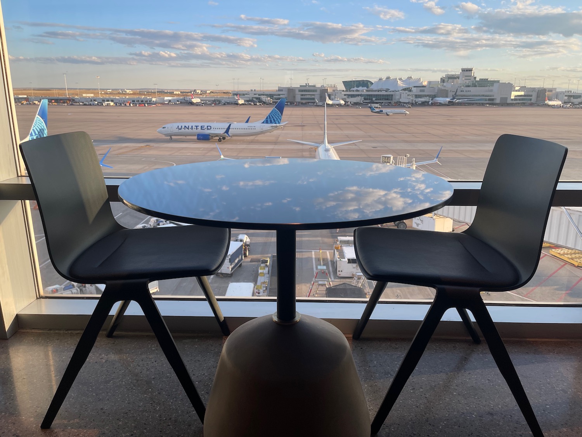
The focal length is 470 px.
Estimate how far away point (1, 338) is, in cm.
163.7
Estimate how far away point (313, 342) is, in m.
1.162
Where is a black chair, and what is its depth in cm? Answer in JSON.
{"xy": [113, 251], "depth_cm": 132.1}
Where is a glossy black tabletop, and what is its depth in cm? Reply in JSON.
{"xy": [286, 193], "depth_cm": 107.0}
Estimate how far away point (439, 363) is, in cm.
151.2
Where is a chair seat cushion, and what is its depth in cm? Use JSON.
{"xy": [432, 259], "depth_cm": 126.1}
